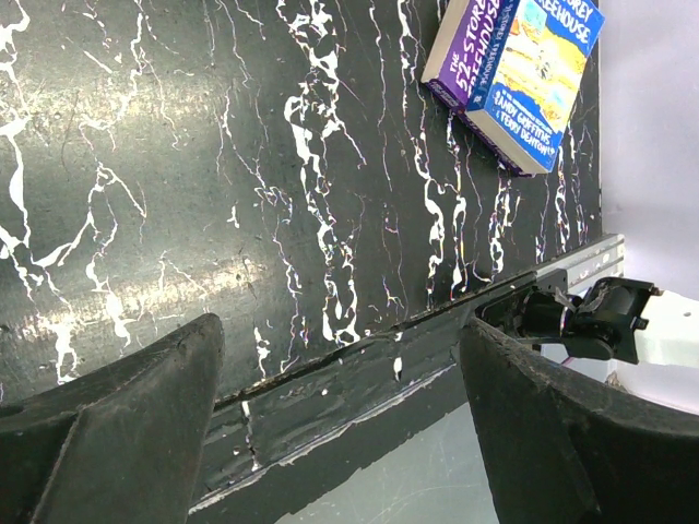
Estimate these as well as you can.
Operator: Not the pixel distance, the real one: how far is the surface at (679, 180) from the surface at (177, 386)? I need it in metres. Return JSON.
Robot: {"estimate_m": 0.797}
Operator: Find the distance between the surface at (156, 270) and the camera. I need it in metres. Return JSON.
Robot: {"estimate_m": 0.314}
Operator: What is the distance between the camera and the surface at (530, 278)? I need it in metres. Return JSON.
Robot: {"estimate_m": 0.613}
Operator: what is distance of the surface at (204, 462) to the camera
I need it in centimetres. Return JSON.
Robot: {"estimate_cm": 35.1}
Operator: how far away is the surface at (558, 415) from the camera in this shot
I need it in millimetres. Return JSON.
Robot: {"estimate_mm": 81}
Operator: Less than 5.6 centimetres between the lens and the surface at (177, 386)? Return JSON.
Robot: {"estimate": false}
